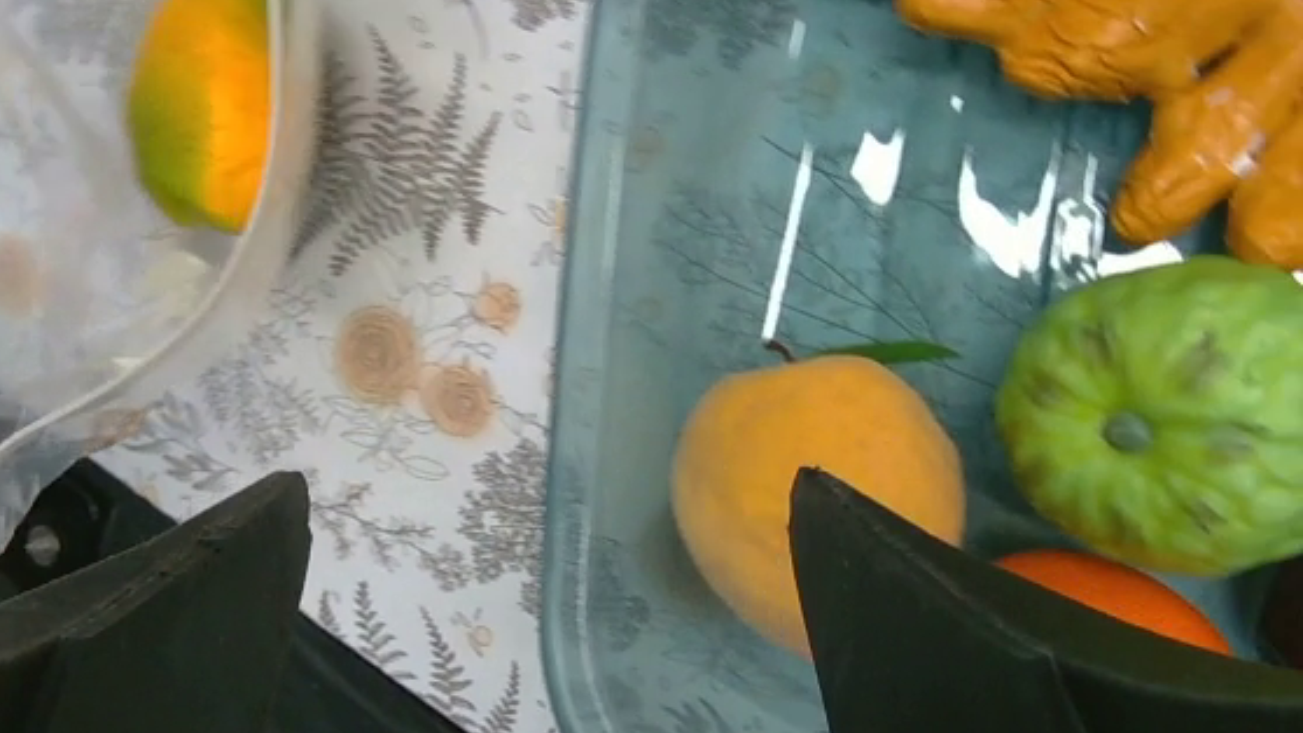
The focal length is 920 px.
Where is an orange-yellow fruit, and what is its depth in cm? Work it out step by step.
Pixel: (844, 414)
Edges: (699, 567), (921, 400)
Size in pixels = √((921 − 699)² + (567 − 400)²) = 278 px
Physical size ≈ 7.4 cm
Depth = focal length × physical size ÷ size in pixels = 920 × 7.4 ÷ 278 = 24.5 cm
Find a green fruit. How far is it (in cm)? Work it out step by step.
Pixel: (1150, 402)
Edges: (1148, 269), (1148, 568)
Size in pixels = 568 − 269 = 299 px
Physical size ≈ 6.8 cm
Depth = focal length × physical size ÷ size in pixels = 920 × 6.8 ÷ 299 = 20.9 cm
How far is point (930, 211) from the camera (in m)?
0.282
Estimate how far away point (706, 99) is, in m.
0.308
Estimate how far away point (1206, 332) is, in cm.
18.8
